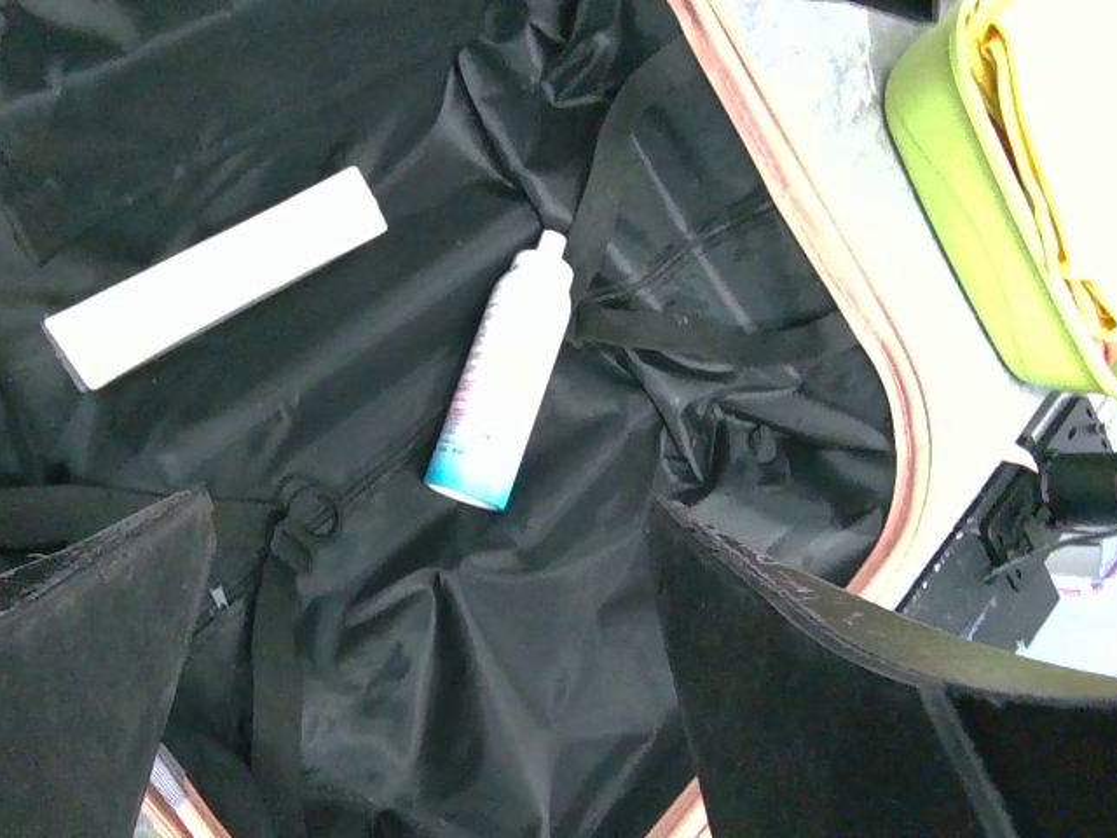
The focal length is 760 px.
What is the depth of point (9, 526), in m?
0.28
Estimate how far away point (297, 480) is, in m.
0.38
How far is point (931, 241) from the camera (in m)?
0.62
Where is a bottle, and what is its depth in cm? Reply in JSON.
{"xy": [527, 313], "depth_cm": 40.5}
